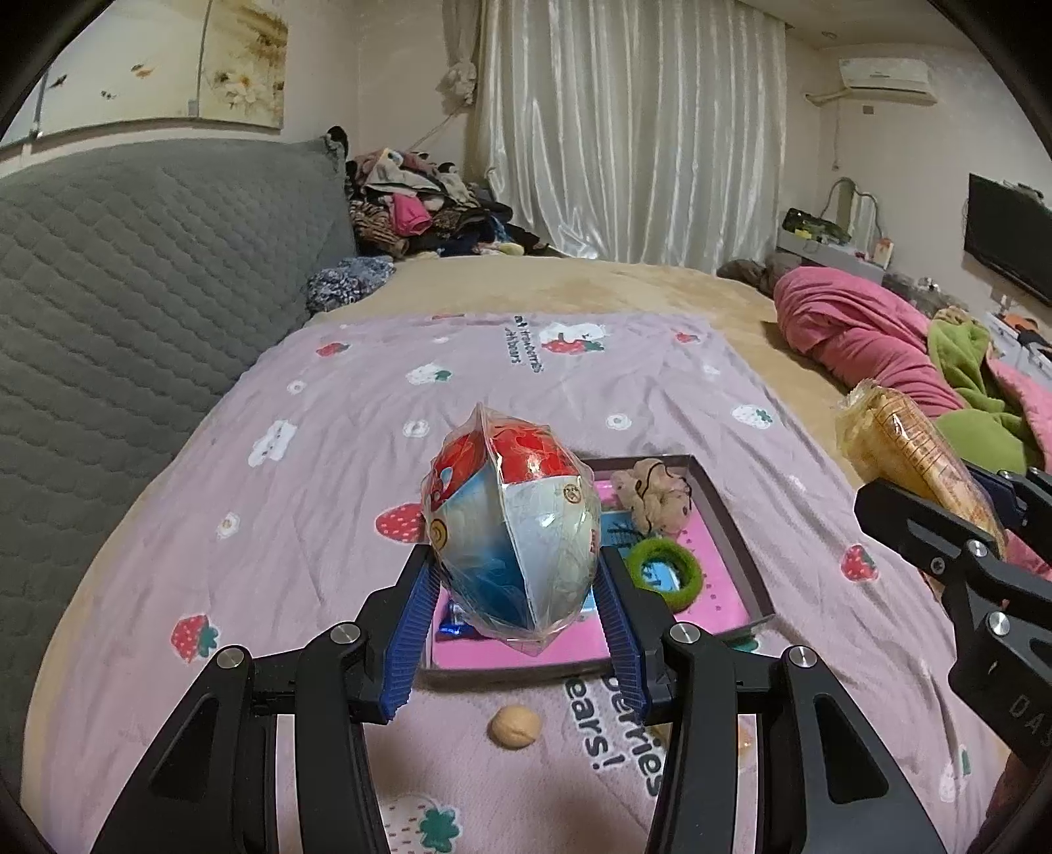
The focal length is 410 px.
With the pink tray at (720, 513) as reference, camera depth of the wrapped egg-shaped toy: closer.
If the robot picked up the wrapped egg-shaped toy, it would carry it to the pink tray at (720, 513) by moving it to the right in the frame.
